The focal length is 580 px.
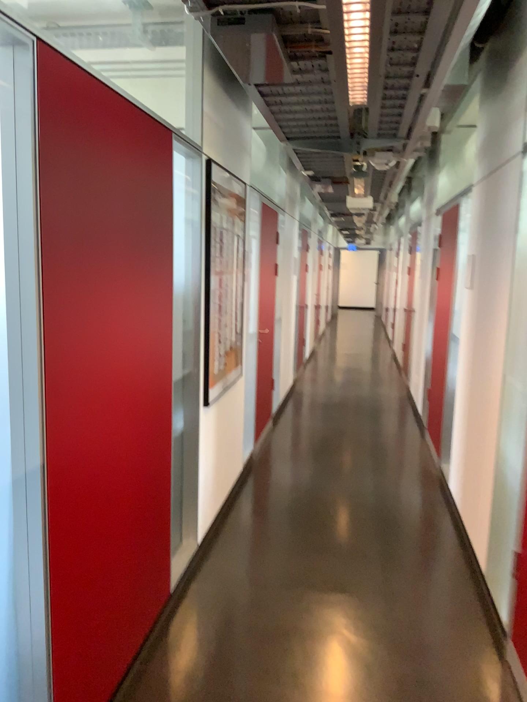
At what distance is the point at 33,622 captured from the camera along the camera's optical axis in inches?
64.1

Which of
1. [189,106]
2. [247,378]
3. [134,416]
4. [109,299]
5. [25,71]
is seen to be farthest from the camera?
[247,378]

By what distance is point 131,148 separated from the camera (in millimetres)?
2049

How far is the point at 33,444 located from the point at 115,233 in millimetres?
743

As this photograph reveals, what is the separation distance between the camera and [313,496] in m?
4.07

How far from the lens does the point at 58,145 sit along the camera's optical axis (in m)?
1.55

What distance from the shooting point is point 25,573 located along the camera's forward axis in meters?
1.61

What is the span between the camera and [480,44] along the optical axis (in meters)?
2.86

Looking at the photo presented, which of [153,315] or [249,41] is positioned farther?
[153,315]

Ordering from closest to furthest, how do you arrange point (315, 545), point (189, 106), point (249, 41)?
point (249, 41), point (189, 106), point (315, 545)

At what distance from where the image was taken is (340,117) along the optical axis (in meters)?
2.78

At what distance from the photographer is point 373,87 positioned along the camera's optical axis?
2143 mm

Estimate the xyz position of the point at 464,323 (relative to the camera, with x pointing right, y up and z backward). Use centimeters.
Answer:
(128, 13, -371)

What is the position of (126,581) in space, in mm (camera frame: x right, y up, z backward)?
(-520, -910, -2232)

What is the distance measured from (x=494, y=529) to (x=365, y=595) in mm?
711

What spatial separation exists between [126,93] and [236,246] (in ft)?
6.05

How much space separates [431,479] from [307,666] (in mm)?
2295

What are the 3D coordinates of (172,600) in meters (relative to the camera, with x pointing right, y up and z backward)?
(-0.42, -1.20, -2.73)

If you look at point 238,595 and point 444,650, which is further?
point 238,595

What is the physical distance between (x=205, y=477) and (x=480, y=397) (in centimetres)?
158

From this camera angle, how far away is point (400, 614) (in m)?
2.73

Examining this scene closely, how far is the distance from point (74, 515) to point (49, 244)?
810 mm

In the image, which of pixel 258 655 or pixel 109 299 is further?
pixel 258 655
